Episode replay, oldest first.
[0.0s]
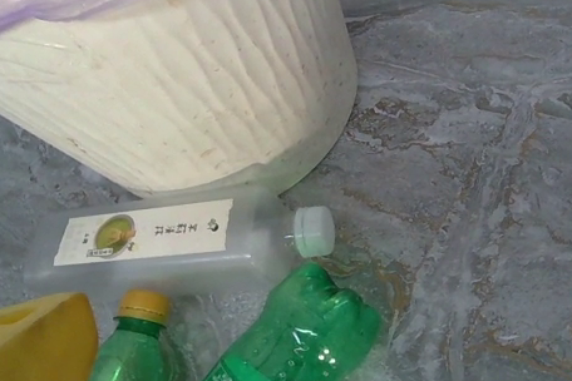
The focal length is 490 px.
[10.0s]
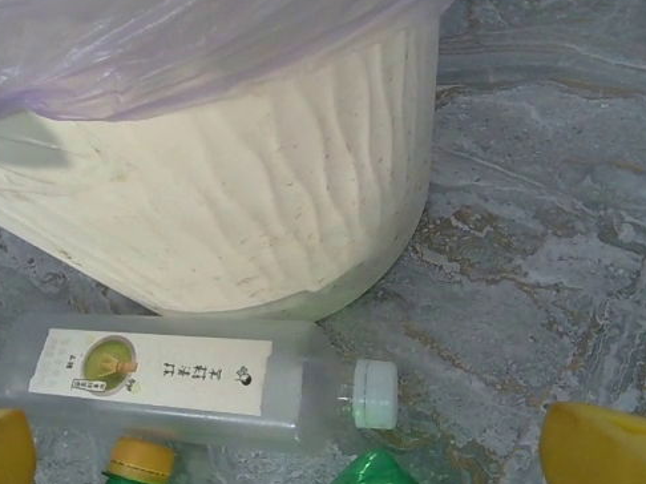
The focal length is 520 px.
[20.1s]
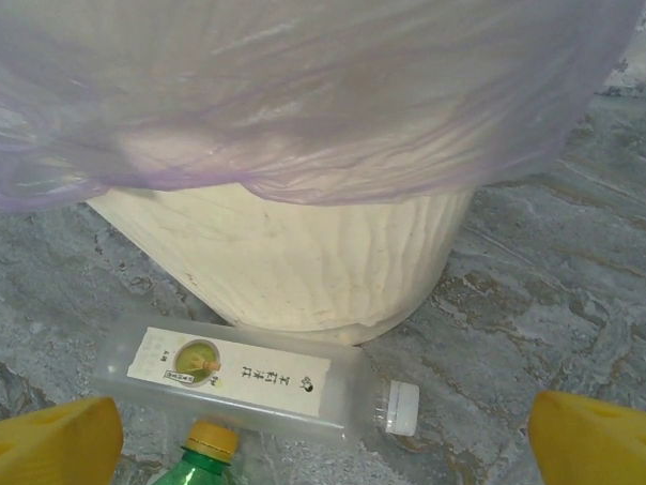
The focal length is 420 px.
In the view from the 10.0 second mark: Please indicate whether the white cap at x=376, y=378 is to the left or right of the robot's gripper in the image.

right

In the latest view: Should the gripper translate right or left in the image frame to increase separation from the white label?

right

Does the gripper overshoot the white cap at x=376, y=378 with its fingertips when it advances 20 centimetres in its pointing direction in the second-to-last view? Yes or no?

yes

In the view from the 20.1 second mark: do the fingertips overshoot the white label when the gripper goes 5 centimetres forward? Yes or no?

no

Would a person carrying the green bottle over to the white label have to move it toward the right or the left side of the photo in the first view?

left

